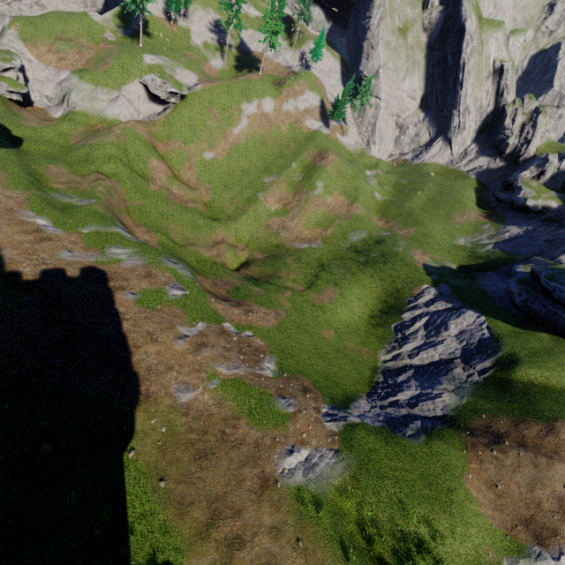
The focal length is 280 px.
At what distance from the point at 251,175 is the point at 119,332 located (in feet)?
130

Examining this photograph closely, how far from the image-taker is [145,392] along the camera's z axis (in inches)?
674

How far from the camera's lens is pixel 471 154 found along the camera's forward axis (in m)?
62.1

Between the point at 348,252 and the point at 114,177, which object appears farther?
the point at 348,252

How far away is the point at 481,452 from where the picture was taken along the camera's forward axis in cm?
1986

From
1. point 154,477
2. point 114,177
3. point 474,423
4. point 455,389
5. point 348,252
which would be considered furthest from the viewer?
point 348,252

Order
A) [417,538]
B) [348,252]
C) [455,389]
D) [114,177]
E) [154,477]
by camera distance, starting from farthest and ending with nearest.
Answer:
1. [348,252]
2. [114,177]
3. [455,389]
4. [417,538]
5. [154,477]

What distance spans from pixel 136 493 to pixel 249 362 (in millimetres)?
10785

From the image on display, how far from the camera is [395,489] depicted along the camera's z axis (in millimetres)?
16812

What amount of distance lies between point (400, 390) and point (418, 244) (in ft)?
91.8

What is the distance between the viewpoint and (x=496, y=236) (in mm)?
47406

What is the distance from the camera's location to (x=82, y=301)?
812 inches

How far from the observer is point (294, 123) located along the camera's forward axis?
58.9 meters

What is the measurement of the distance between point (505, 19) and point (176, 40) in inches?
3212

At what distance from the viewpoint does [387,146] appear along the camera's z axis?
2675 inches

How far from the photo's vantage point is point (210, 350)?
21.4 meters

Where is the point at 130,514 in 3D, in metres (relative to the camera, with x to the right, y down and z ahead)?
(-6.84, 10.41, 12.70)

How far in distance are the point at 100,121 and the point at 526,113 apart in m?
80.6

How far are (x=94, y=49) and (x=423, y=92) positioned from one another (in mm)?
68194

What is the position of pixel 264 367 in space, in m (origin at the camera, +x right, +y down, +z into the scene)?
(-1.47, 6.92, 22.95)

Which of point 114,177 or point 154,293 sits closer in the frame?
point 154,293

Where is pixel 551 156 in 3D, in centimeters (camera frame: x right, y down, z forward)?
(4752, -2224, 4994)
